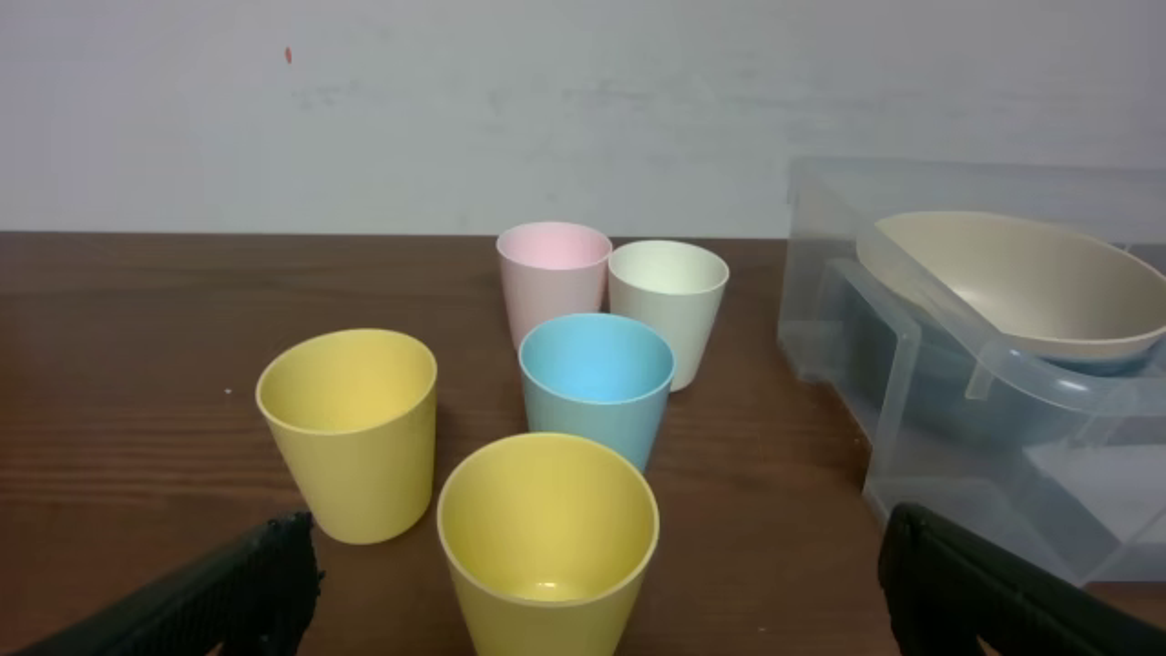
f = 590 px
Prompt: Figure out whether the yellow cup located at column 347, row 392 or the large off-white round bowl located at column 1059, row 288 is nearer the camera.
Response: The yellow cup

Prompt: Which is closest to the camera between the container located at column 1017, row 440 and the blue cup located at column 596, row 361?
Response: The container

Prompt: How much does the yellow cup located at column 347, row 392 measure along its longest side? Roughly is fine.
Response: 4 inches

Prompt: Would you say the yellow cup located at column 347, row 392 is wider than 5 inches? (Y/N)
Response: N

